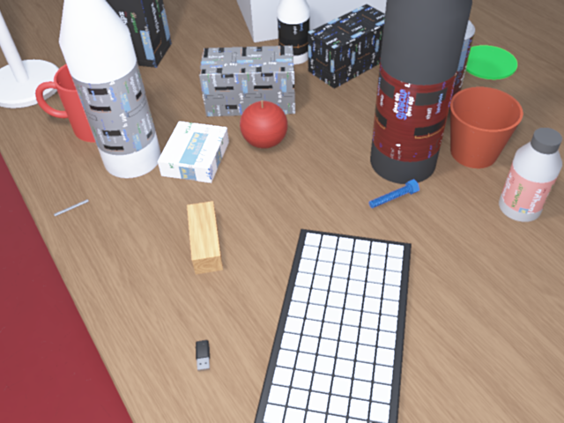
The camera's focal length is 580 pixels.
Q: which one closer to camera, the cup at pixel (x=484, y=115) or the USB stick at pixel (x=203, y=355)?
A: The USB stick
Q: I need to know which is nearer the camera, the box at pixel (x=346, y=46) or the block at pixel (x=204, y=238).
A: The block
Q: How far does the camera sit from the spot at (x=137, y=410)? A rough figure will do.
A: 560 mm
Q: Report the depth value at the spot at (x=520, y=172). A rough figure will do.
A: 651 mm
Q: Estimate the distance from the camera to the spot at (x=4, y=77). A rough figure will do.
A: 906 mm
